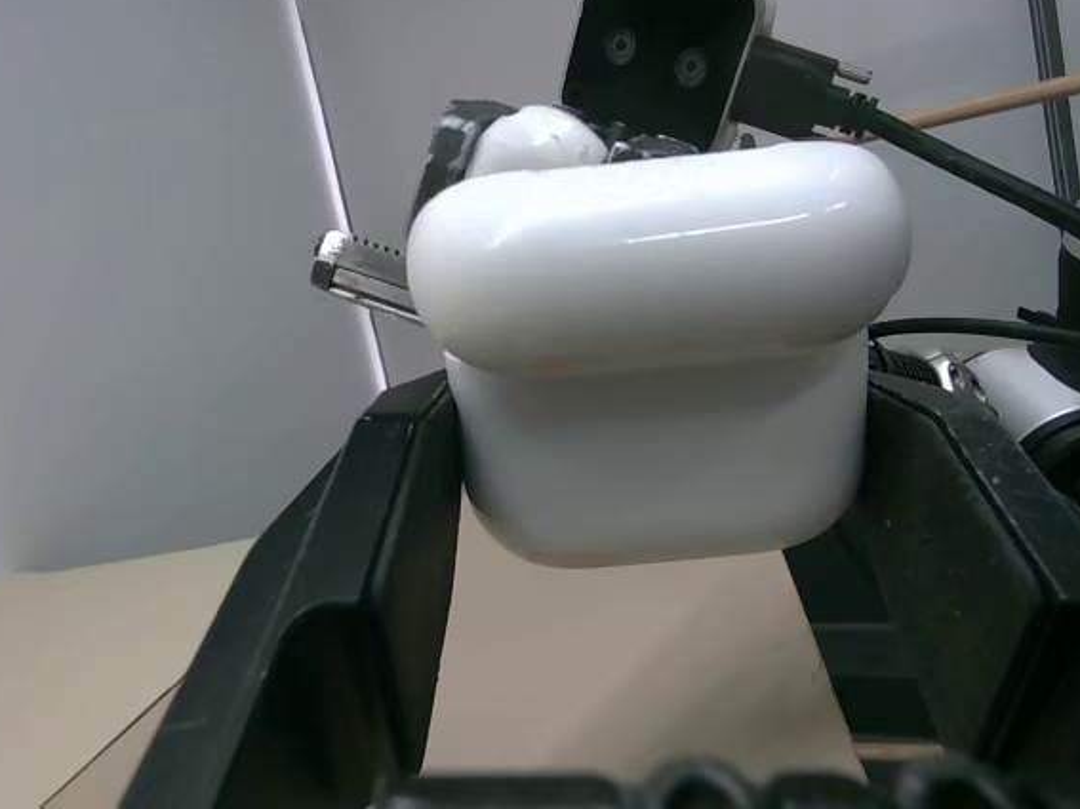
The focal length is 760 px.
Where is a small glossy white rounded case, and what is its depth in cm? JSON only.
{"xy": [648, 324], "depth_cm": 7.3}
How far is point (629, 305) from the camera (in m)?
0.072
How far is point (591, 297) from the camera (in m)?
0.072
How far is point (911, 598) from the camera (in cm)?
7.6
